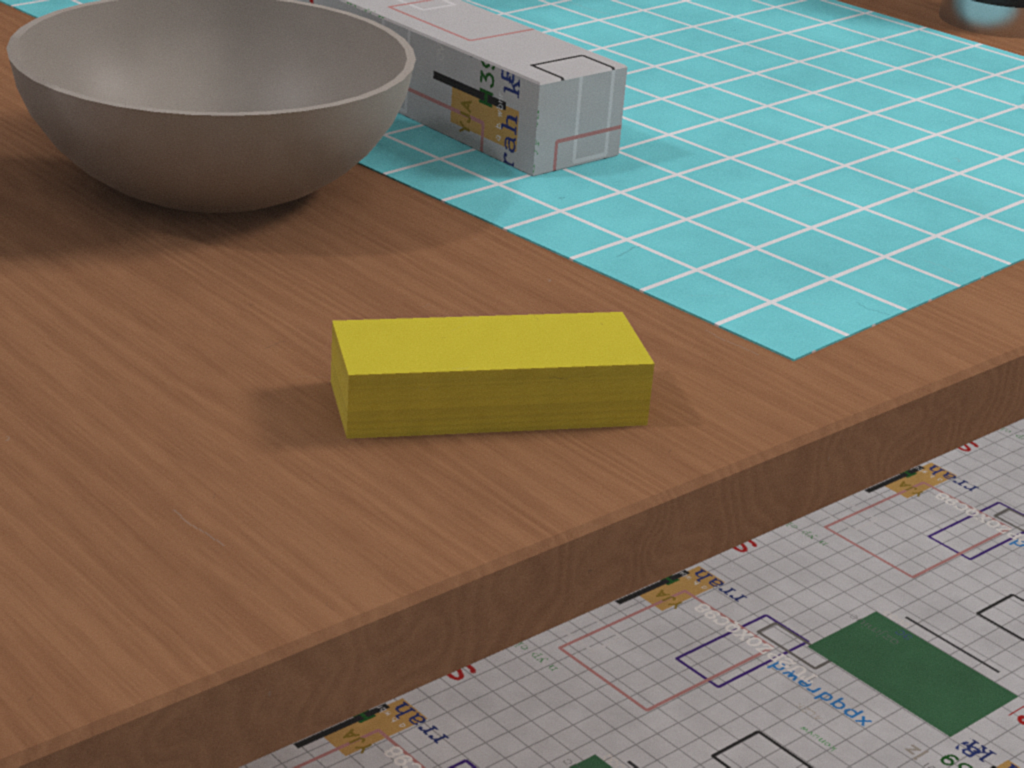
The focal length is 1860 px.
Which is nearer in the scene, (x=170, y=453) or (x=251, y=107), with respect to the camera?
(x=170, y=453)

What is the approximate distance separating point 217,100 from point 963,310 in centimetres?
28.8

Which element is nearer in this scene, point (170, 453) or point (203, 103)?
point (170, 453)

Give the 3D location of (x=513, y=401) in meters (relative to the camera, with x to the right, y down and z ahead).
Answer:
(0.000, 0.005, 0.511)

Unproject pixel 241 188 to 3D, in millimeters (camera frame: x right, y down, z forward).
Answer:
(-89, -64, 610)

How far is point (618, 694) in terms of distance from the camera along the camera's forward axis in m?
1.471

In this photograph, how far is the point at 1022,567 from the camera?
168.3 centimetres

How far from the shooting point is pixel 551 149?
0.691 meters

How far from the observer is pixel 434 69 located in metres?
0.718

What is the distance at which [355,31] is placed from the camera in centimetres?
69.1

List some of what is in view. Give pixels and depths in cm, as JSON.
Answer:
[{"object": "bowl", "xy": [211, 77], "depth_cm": 70.6}, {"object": "block", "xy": [489, 374], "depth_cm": 50.6}]

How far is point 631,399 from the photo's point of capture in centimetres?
51.9

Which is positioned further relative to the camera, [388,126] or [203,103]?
[203,103]

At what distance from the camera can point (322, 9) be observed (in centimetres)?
69.8

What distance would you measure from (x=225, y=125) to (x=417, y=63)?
15.5 cm

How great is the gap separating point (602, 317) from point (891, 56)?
37.9 cm

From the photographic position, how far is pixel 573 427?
20.44 inches
